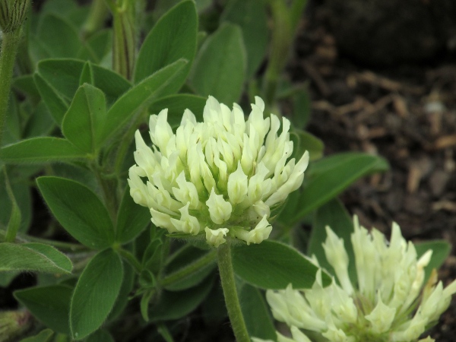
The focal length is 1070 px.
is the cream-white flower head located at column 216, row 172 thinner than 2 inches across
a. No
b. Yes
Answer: b
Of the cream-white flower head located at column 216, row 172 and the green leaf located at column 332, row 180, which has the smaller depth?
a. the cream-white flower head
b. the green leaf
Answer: a
